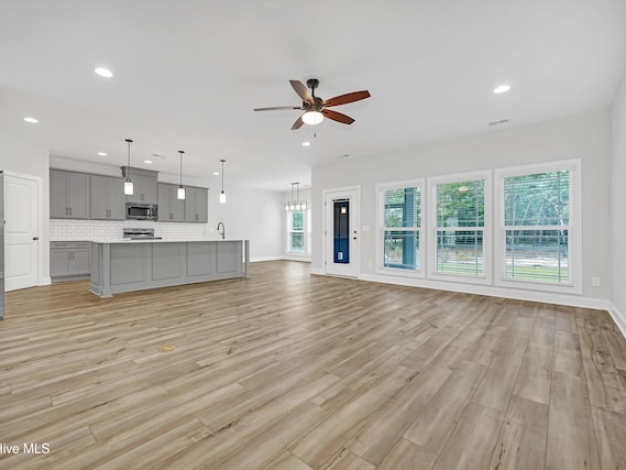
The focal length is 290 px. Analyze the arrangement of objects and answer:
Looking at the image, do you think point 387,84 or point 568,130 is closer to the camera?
point 387,84

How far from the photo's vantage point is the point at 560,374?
230cm

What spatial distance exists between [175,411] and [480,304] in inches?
171

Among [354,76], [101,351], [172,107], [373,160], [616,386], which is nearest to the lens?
[616,386]

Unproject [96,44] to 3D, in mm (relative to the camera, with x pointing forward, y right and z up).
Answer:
(2587, -2022, 1774)

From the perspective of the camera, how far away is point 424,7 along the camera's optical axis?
2.24 m

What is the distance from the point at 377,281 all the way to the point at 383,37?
484 centimetres

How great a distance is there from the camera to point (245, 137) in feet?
16.8

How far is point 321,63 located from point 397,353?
9.58 feet

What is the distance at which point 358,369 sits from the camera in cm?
230

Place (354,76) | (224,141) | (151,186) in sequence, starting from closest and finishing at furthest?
(354,76), (224,141), (151,186)

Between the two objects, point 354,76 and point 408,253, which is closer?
point 354,76

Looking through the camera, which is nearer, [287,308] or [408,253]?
[287,308]

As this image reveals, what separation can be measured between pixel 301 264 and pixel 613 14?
8.48m

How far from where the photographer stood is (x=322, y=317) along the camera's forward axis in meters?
3.68

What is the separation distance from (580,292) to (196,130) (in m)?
6.46

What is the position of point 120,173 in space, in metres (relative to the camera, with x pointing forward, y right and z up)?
(7.34, -5.08, 1.63)

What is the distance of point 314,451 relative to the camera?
1.41m

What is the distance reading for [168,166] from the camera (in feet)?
24.4

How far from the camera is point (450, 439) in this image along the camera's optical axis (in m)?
1.53

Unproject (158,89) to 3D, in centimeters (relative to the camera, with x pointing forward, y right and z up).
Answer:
(342, -188, 177)

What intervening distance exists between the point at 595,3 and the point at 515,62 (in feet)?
2.37

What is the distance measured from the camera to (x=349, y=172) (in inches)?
272
